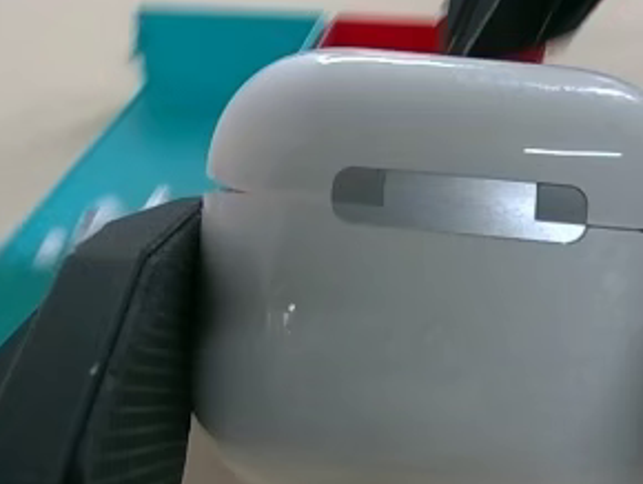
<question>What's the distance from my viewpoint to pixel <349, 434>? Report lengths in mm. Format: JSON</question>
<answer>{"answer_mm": 90}</answer>
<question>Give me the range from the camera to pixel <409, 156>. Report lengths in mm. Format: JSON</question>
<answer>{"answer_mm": 86}</answer>
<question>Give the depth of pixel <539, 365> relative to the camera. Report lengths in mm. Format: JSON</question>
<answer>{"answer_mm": 86}</answer>
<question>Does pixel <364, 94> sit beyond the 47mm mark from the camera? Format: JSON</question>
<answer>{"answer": true}</answer>
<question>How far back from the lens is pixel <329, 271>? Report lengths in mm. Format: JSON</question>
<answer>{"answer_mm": 87}</answer>
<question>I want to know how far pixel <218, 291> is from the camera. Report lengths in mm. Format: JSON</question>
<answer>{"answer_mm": 90}</answer>
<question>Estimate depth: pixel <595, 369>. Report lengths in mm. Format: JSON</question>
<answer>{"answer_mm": 85}</answer>
